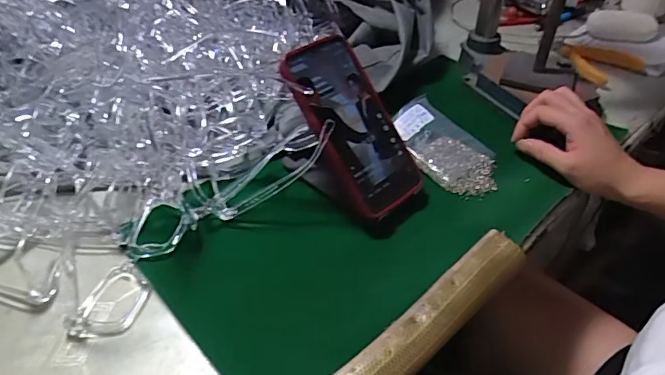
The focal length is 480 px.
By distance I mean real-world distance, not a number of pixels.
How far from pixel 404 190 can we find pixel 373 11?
0.319m

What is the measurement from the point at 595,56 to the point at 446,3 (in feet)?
0.875

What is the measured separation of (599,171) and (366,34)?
1.070 feet

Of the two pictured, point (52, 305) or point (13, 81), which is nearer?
point (52, 305)

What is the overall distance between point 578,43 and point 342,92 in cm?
45.5

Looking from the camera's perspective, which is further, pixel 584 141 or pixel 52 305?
pixel 584 141

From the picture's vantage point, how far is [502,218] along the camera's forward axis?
464mm

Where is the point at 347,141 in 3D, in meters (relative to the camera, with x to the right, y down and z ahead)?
(0.014, -0.042, 0.440)

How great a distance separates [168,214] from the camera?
0.461 meters

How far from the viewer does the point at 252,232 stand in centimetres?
45.1

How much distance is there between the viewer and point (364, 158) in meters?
0.445

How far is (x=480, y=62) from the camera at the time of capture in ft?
2.073

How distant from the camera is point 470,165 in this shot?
0.515 m

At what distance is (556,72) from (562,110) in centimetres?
10.9

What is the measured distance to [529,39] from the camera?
0.763m

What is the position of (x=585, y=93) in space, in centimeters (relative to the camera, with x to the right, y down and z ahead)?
(29.6, -11.0, 56.7)

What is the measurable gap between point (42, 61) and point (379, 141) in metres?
0.411

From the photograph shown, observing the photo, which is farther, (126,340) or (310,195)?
(310,195)

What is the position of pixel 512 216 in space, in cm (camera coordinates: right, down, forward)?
(17.3, 2.8, 46.5)

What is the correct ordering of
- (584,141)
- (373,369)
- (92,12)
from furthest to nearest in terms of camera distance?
1. (92,12)
2. (584,141)
3. (373,369)

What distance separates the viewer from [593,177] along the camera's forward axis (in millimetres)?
467

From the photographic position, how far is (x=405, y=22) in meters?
0.641

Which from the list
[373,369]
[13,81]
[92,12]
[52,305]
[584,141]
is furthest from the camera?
[92,12]
